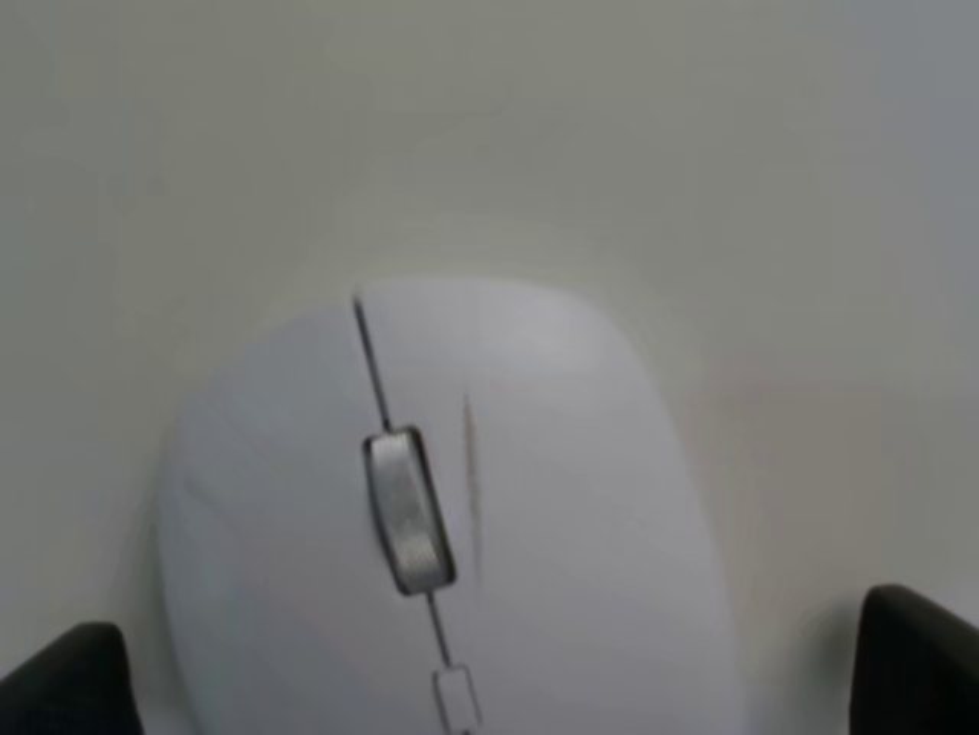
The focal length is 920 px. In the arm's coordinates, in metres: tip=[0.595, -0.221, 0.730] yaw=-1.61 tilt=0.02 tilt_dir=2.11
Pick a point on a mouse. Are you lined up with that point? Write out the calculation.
Mouse: at (442, 521)
Spot straight below the gripper: (521, 610)
Offset right in the image ≈ -0.009 m
Offset up in the image ≈ 0.023 m
Image right, in the arm's axes = (cos(yaw), sin(yaw)) = (cos(-1.61), sin(-1.61)) = (-0.039, -0.999)
Image up, in the arm's axes = (-sin(yaw), cos(yaw)) = (0.999, -0.039)
Move = offset right · image right + offset up · image up = -0.009 · (-0.039, -0.999) + 0.023 · (0.999, -0.039) = (0.023, 0.008) m
Goal = tip + move = (0.595, -0.221) + (0.023, 0.008) = (0.618, -0.213) m
Length of the move = √(0.023² + 0.008²) = 0.024 m
Lined up (within 0.02 m)? 0.024 ≥ 0.02, so no
